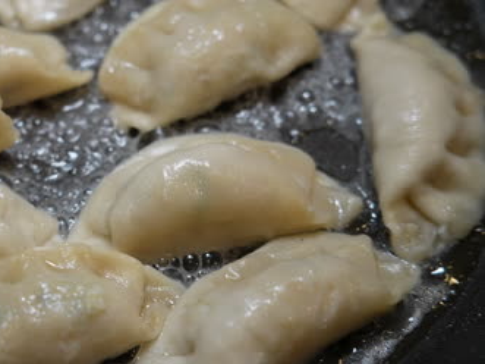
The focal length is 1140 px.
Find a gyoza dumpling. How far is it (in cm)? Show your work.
Position in the image: (211, 197)
Edge pixels: (82, 212), (352, 194)
Apparent size = √((352 - 82)² + (212 - 194)²) = 271 px
True size ≈ 8.0 cm
Distance = focal length · true size / apparent size = 1140 · 8.0 / 271 = 33.7 cm
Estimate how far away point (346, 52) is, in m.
0.397
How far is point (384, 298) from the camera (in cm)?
32.2
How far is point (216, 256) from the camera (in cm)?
34.6
